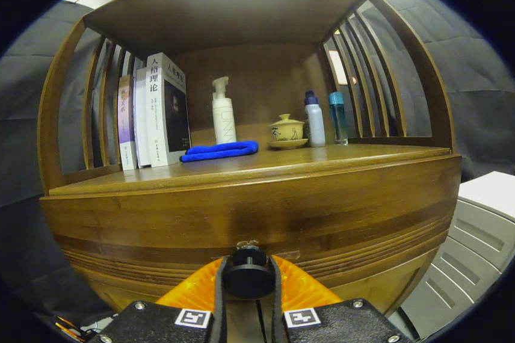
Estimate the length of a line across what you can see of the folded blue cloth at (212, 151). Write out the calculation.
True size ≈ 14.2 cm
Endpoints: (183, 155), (258, 146)
Size in the image = √((258 − 183)² + (155 − 146)²) = 76 px
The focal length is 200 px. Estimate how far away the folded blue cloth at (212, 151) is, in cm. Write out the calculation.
Distance = focal length × true size / size in the image = 200 × 14.2 / 76 = 37.4 cm
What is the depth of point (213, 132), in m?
0.497
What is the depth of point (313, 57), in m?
0.443
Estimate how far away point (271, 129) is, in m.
0.396
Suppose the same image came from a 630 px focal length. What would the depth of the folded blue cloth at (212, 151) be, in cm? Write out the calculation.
Distance = focal length × true size / size in the image = 630 × 14.2 / 76 = 117.7 cm
